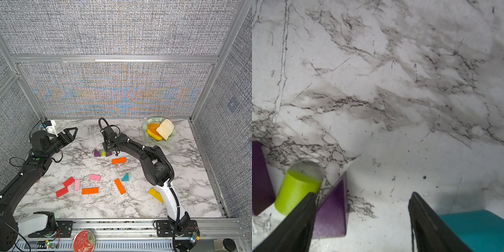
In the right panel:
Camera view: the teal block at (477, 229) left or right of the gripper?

Right.

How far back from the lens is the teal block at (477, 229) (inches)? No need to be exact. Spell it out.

Five inches.

